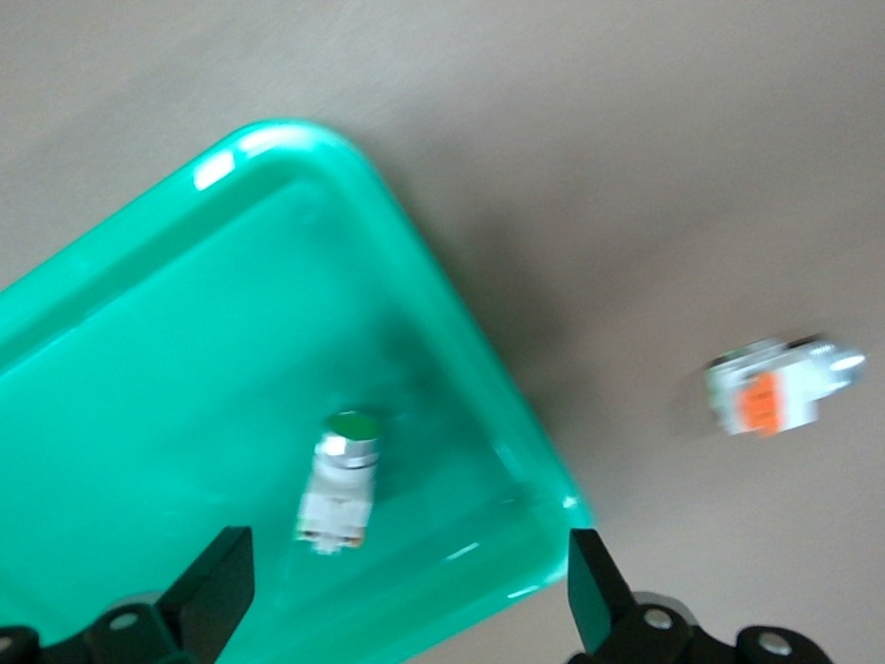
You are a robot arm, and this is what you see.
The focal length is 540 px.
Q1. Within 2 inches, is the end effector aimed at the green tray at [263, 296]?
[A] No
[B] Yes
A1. [A] No

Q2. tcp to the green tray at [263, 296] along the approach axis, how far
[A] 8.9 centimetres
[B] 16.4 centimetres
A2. [A] 8.9 centimetres

